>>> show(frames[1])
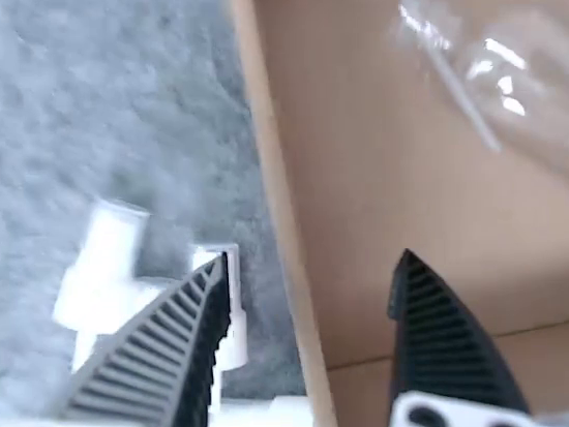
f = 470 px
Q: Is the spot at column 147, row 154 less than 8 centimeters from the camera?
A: no
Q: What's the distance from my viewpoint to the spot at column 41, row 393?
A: roughly 17.5 centimeters
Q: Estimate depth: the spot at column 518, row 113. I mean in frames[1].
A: roughly 19.7 centimeters
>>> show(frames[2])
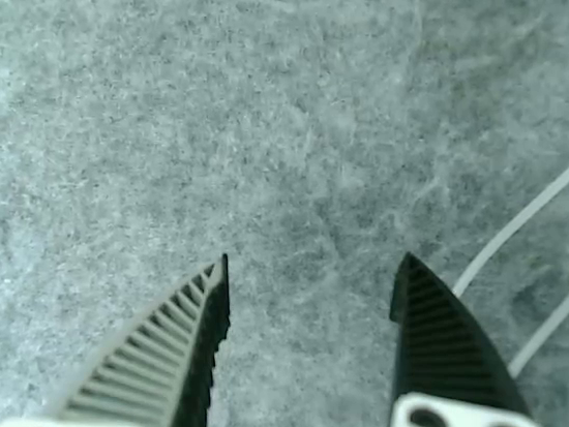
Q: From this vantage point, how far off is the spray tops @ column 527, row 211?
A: roughly 14.7 centimeters
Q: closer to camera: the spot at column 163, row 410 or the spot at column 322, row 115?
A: the spot at column 163, row 410
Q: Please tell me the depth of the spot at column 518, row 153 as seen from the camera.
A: roughly 14.7 centimeters
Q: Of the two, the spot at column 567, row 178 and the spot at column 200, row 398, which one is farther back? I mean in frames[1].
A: the spot at column 567, row 178
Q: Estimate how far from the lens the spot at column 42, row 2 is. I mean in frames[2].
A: roughly 15.8 centimeters
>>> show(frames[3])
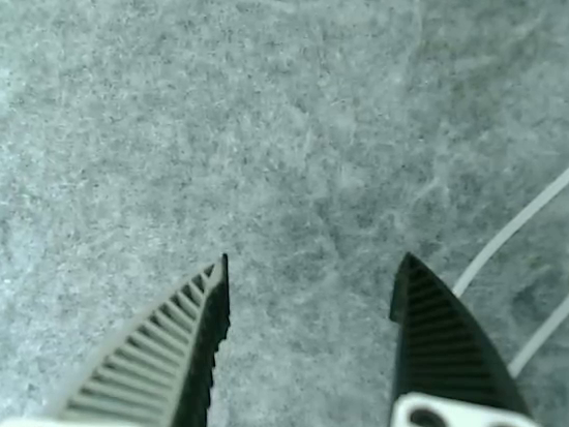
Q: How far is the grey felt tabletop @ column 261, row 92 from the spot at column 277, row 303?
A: roughly 6.9 centimeters
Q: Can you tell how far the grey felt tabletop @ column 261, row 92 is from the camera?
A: roughly 15.3 centimeters
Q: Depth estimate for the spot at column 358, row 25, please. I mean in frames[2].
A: roughly 15.0 centimeters
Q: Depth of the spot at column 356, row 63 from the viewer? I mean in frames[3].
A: roughly 15.1 centimeters
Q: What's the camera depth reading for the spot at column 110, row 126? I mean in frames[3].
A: roughly 15.7 centimeters
